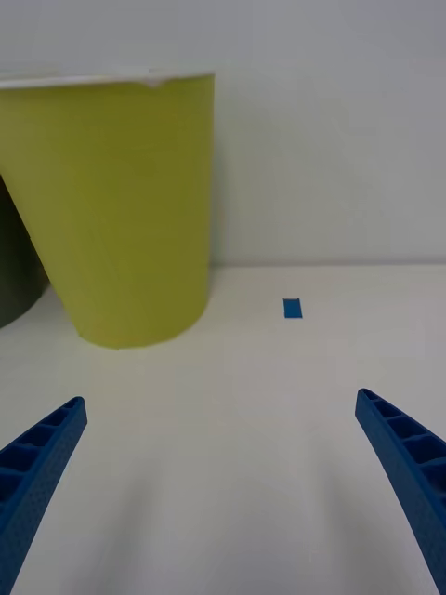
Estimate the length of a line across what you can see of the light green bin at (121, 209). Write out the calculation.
Physical span ≈ 16.1 cm
Opposite edges: (19, 211), (209, 211)
Span in pixels = 209 - 19 = 190 px
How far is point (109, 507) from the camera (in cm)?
22.6
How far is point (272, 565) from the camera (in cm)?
19.6
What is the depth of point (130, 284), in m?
0.319
